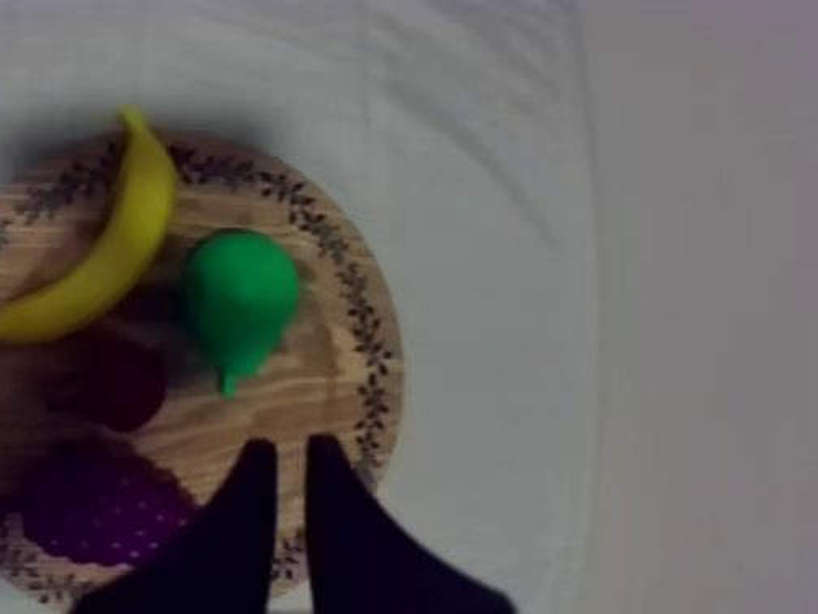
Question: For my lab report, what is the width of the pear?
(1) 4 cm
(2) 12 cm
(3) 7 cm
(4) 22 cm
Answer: (3)

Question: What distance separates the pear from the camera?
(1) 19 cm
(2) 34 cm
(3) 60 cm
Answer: (2)

